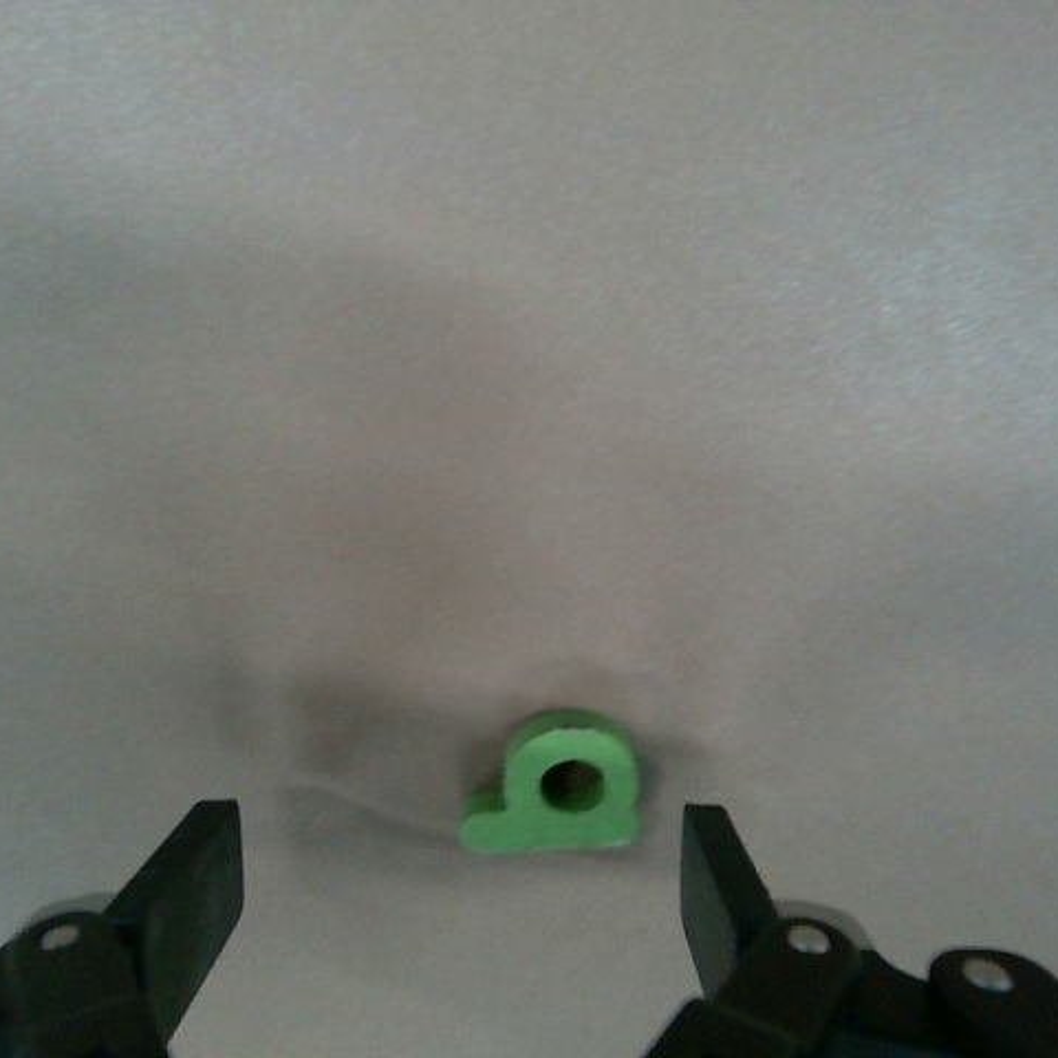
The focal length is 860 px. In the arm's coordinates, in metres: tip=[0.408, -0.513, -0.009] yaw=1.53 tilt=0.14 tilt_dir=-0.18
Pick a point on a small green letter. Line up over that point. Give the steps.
Small green letter: pixel (558, 785)
Where the gripper would land: (460, 860)
Error right in the picture ≈ 0.019 m
Error up in the picture ≈ 0.017 m
Picture right, in the arm's axes = (cos(yaw), sin(yaw)) = (cos(1.53), sin(1.53)) = (0.041, 0.999)
Picture up, in the arm's axes = (-sin(yaw), cos(yaw)) = (-0.999, 0.041)
Move = error right · picture right + error up · picture up = 0.019 · (0.041, 0.999) + 0.017 · (-0.999, 0.041) = (-0.016, 0.020) m
Target = tip + move = (0.408, -0.513) + (-0.016, 0.020) = (0.392, -0.493) m
Length of the move = √((-0.016)² + 0.020²) = 0.026 m
Already lined up (within 0.02 m)? 0.026 ≥ 0.02, so no
